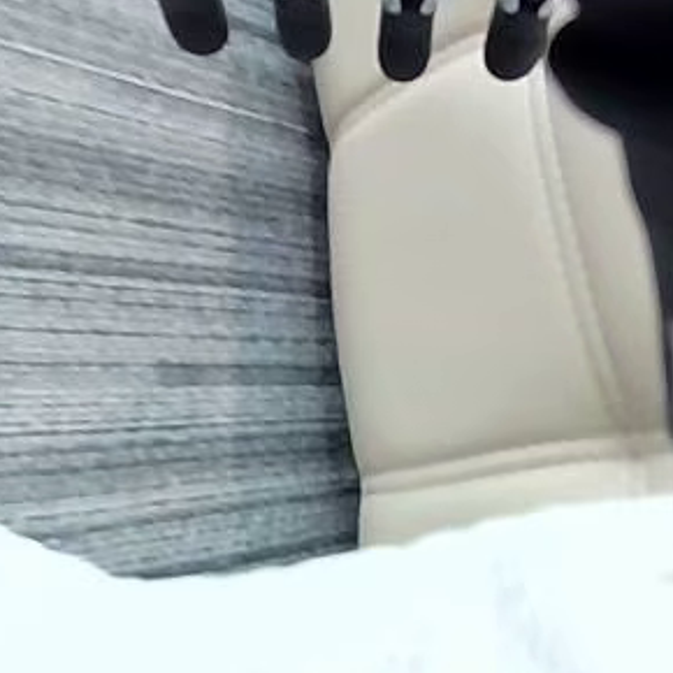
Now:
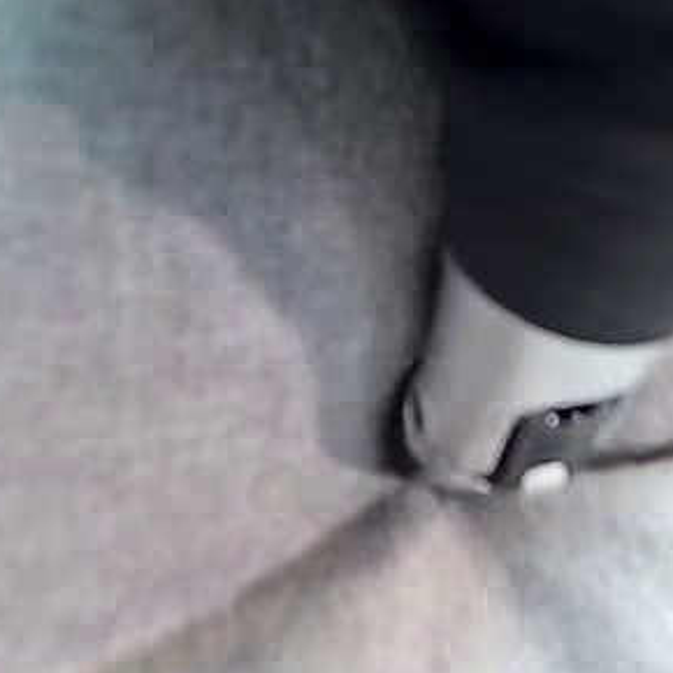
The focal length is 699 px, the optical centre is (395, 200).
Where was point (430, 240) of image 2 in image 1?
moved
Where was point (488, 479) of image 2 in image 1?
on the gripper
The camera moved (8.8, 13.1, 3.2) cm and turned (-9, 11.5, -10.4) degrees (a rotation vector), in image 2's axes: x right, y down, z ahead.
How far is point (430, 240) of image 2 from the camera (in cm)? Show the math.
Same point in image 1: it moved, so can't triangulate
Depth ≈ 6.6 cm
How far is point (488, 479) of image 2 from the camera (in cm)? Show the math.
Same point in image 1: it moves with the camera, so can't triangulate
Depth ≈ 8.6 cm
